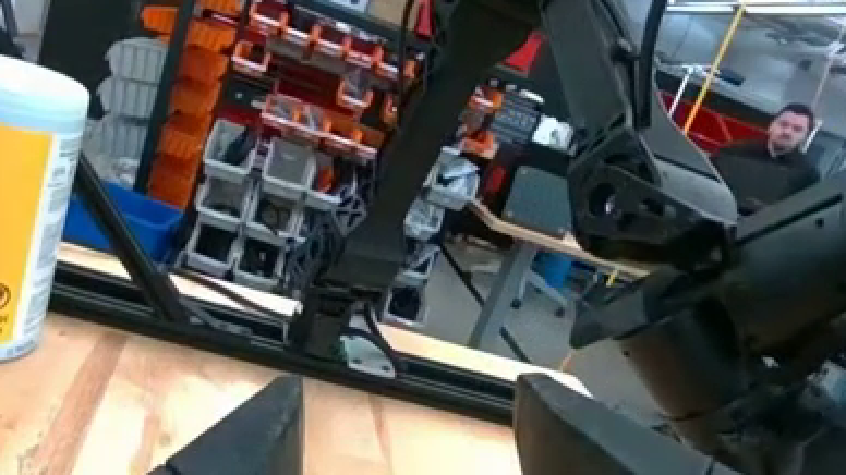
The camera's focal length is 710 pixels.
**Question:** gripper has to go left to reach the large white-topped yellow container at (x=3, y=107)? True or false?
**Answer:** true

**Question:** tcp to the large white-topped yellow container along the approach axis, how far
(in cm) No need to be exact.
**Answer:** 37

